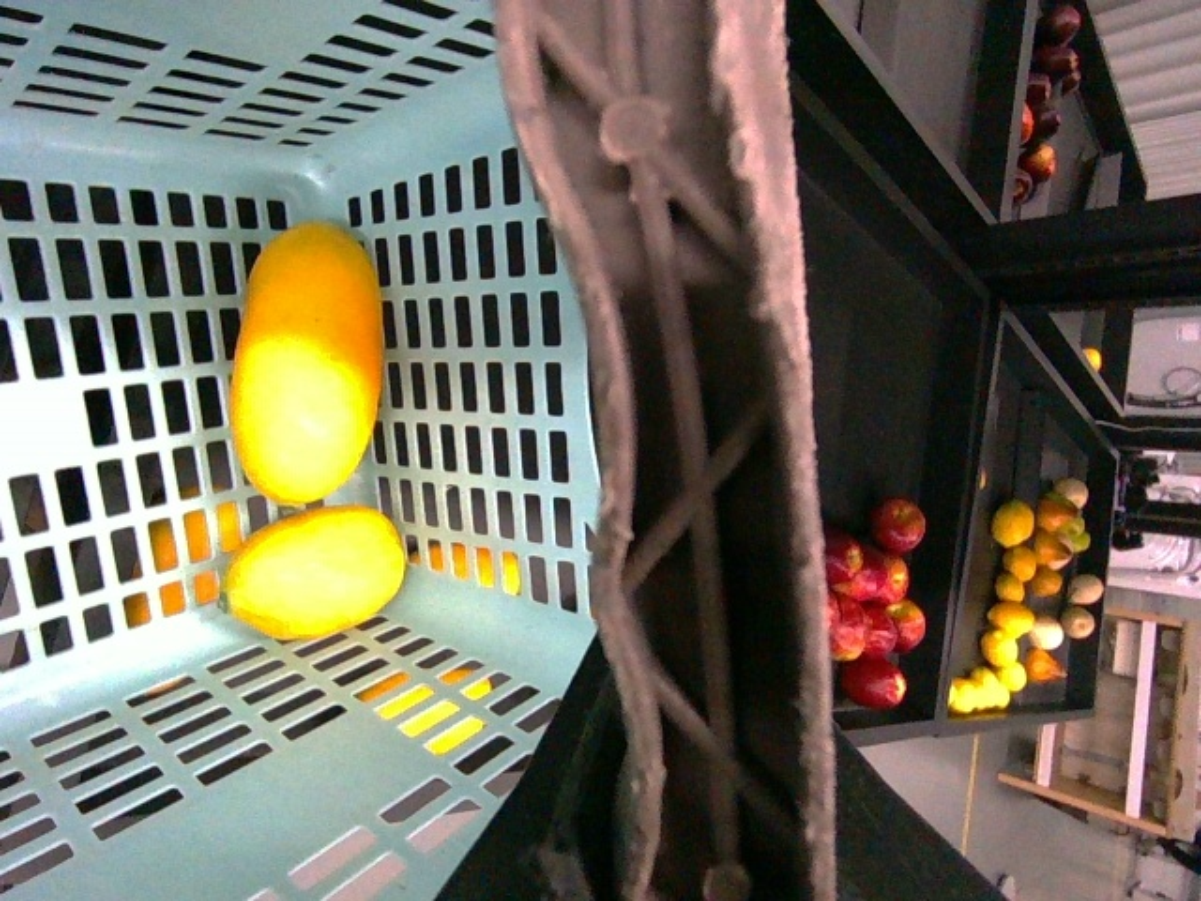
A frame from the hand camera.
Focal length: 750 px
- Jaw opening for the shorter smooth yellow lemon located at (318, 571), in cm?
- About 5.1 cm.
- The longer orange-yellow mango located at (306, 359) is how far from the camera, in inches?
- About 10.8 in.
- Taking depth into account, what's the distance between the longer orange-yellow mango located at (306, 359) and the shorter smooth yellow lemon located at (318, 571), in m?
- About 0.086 m.
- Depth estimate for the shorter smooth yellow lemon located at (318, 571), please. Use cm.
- About 30.1 cm.
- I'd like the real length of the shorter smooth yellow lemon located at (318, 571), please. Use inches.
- About 2.9 in.
